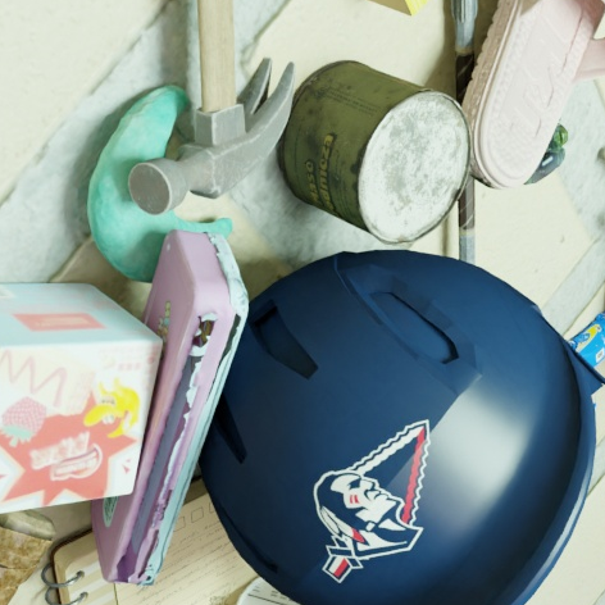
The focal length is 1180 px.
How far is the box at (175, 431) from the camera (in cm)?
65.3
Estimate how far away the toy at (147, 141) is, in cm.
63.3
